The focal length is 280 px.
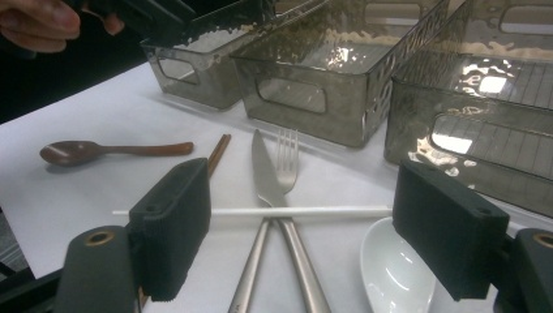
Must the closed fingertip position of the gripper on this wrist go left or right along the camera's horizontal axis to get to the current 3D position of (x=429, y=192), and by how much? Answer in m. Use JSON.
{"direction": "right", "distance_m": 0.035}

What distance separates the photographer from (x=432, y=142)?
0.204 metres

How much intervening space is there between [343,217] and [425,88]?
0.348 ft

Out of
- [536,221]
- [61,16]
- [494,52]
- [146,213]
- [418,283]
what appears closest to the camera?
[146,213]

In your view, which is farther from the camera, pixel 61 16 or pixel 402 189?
pixel 61 16

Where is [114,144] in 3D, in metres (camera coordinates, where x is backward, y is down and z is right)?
(-0.345, -0.015, -0.198)

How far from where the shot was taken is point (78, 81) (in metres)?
0.521

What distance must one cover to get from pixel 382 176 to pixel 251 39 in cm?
23.5

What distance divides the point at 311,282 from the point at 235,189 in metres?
0.109

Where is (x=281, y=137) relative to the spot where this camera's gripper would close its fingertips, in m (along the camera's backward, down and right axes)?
(-0.191, -0.027, -0.004)

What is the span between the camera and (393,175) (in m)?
0.239

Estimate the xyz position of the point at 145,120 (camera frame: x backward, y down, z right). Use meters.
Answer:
(-0.380, -0.048, -0.176)

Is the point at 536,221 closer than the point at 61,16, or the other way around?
the point at 536,221

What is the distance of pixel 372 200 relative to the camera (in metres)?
0.222

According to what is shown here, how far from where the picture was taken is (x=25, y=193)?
0.297 m

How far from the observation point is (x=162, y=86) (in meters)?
0.430

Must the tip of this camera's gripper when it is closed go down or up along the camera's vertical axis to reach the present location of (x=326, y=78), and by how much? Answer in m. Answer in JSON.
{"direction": "up", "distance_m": 0.071}

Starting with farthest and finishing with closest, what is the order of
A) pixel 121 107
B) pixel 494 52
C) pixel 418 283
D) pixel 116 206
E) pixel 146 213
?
1. pixel 121 107
2. pixel 494 52
3. pixel 116 206
4. pixel 418 283
5. pixel 146 213

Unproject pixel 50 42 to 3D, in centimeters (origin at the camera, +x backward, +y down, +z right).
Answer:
(-24.9, -10.1, -20.0)

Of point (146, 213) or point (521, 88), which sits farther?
point (521, 88)

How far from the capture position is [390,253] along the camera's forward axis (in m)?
0.169

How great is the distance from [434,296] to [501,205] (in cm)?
8.8

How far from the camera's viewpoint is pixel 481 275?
0.068 metres

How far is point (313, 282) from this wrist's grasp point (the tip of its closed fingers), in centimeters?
9.5

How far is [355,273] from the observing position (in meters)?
0.180

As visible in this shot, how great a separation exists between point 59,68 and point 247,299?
543 millimetres

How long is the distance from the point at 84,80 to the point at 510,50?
2.217ft
